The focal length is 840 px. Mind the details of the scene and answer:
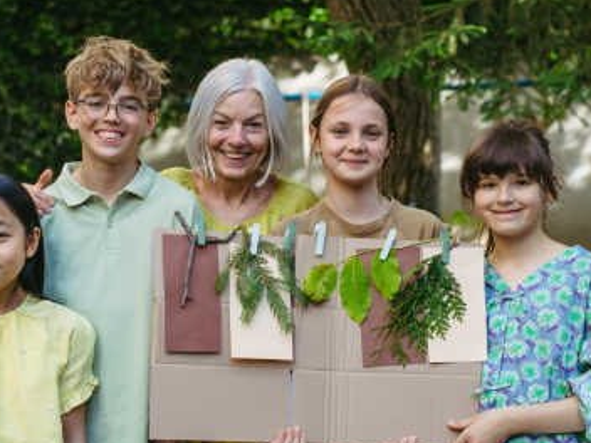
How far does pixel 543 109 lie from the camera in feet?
15.6

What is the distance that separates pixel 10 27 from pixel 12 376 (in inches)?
278

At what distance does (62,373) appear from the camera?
213cm

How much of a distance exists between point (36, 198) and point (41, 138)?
6.41 m

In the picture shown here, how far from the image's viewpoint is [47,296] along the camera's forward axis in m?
2.29

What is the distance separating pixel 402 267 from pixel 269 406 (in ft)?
1.54

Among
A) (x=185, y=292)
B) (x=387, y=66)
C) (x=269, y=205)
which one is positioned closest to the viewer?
(x=185, y=292)

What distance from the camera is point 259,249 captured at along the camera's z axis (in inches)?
80.0

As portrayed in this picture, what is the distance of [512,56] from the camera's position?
4.75 m

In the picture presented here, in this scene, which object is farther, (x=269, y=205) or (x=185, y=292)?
(x=269, y=205)

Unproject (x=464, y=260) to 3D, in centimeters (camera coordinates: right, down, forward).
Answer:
(41, 10, 207)

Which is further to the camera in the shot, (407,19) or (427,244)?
(407,19)

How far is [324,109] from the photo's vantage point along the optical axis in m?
2.40

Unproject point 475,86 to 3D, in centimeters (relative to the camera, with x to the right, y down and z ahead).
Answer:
(95, -71, 453)

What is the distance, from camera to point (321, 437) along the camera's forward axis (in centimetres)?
203

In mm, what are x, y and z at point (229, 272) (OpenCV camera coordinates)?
(-160, 124, 2014)

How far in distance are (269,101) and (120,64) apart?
1.45 ft

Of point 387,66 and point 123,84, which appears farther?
point 387,66

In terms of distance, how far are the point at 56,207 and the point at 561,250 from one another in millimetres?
1393

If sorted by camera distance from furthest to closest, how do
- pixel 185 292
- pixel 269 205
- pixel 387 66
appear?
pixel 387 66 > pixel 269 205 > pixel 185 292

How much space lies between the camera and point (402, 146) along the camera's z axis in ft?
16.7

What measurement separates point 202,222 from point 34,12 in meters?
7.08

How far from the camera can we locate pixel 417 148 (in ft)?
16.9
